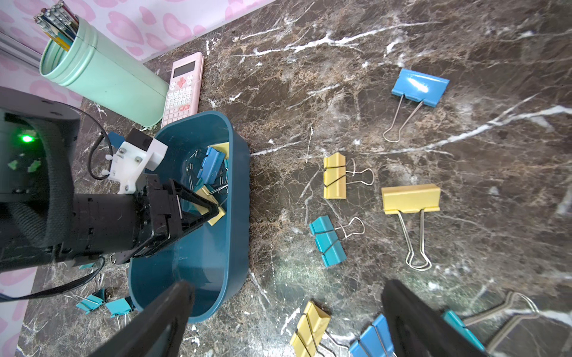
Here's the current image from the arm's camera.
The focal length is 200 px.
**How far must the jaws travel forward to reach the level of the yellow binder clip located at (416, 198) in cm? Leave out the unit.**
11.5

**How far must the jaws travel forward to reach the level of the blue clip located at (213, 160) in cm? Leave out the unit.**
22.5

**What's the sideways correction so the jaws line up with the blue clip located at (213, 160) in cm? Leave out the unit. Positive means right.**
-11.0

**quick check: the yellow binder clip located at (416, 198) left or right of the tool tip**
right

